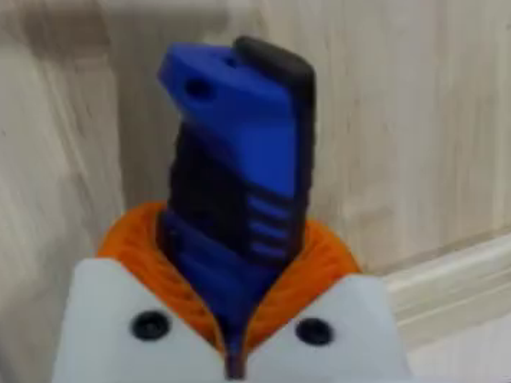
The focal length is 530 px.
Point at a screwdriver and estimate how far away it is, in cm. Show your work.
Position in the image: (236, 174)
Edge pixels: (167, 208), (305, 208)
Span in pixels = 305 - 167 = 138 px
True span ≈ 4.5 cm
Distance = focal length * true span / span in pixels = 530 * 4.5 / 138 = 17.3 cm
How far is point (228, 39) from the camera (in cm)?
33.5
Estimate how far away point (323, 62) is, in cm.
35.9
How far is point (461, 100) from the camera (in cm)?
40.1
